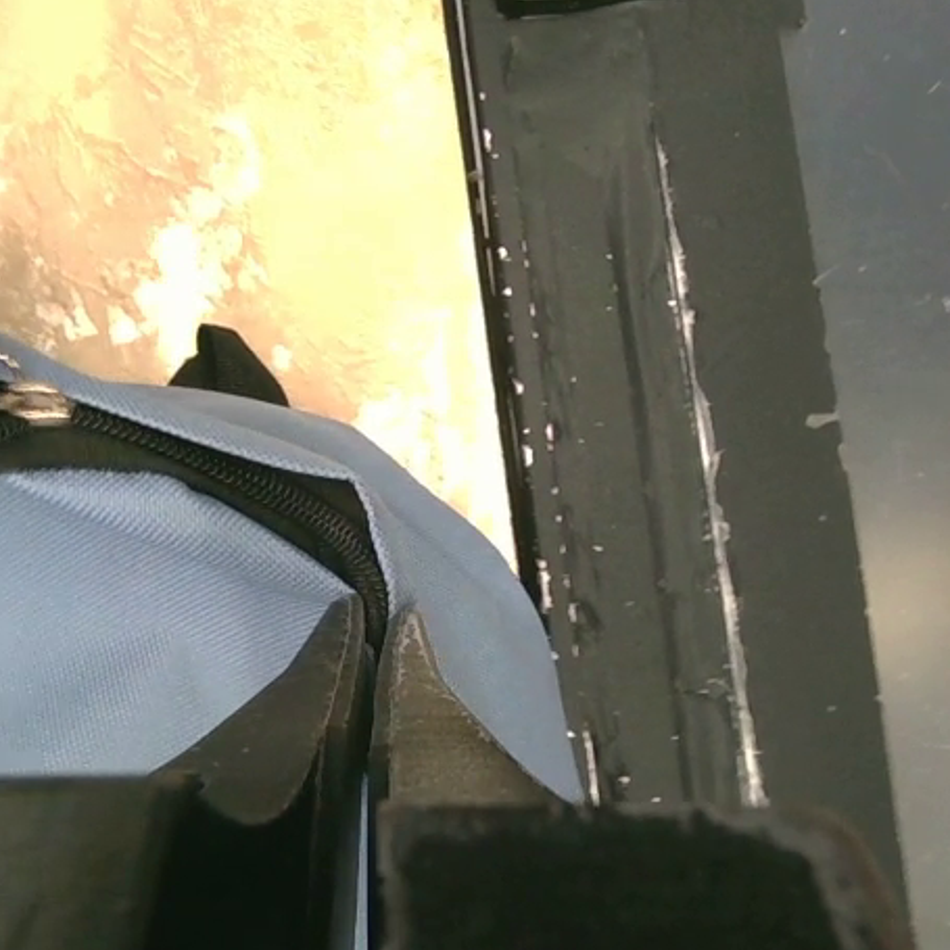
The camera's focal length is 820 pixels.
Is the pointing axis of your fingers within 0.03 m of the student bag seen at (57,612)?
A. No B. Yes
A
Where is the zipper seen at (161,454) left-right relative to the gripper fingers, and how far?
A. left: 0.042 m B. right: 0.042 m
A
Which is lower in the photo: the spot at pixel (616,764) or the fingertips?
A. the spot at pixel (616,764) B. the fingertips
A
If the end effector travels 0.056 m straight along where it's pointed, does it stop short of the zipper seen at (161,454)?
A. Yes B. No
B
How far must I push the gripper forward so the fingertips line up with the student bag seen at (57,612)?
0.016 m.
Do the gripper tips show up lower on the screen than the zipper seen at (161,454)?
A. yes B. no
A
